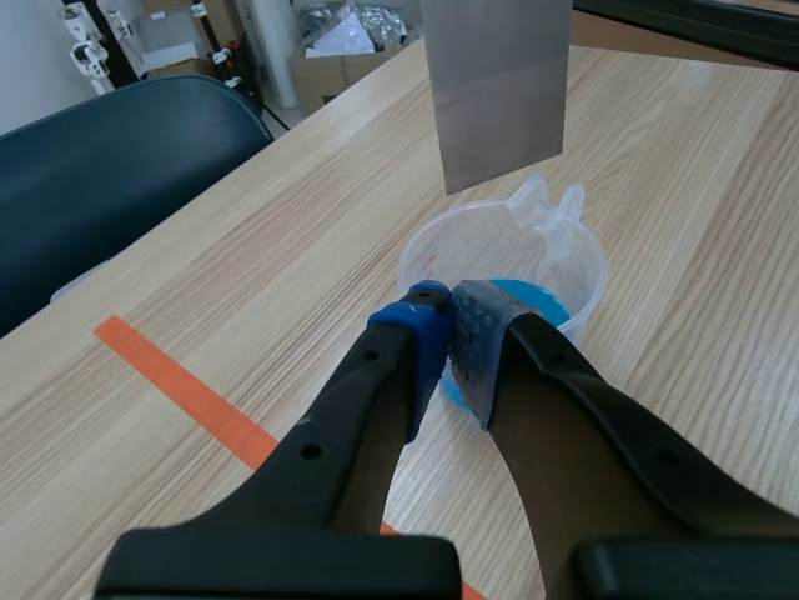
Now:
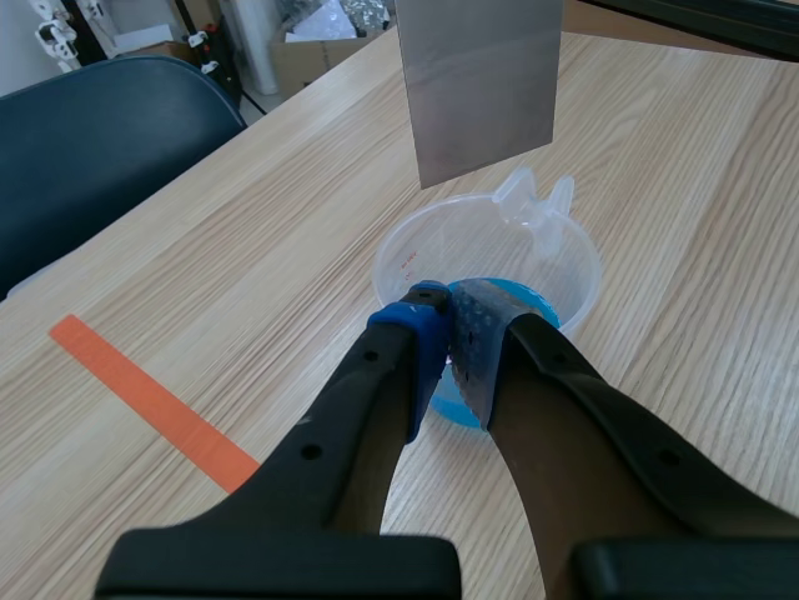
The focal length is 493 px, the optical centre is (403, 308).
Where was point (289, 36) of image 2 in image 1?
[309, 52]
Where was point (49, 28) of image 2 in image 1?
[83, 48]
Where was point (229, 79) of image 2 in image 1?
[251, 93]
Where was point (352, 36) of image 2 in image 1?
[370, 51]
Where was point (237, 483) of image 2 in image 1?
hidden
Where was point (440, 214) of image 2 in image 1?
[459, 219]
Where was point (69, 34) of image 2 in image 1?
[101, 53]
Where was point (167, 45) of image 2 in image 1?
[193, 62]
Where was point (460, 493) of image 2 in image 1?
[477, 477]
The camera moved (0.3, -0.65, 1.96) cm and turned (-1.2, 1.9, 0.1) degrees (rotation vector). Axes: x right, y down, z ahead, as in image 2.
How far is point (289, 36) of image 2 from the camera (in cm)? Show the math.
In image 1: (309, 52)
Lens distortion: small
Without the rotation = (309, 52) rotated by (1.2, -1.9, -0.1) degrees = (290, 37)
Parallax in x = 290 - 289 = 1 px, too small to triangulate
Depth ≈ 190.9 cm
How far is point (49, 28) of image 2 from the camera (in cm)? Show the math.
In image 1: (83, 48)
Lens distortion: small
Without the rotation = (83, 48) rotated by (1.2, -1.9, -0.1) degrees = (55, 29)
Parallax in x = 55 - 49 = 6 px, too small to triangulate
Depth ≈ 132.1 cm
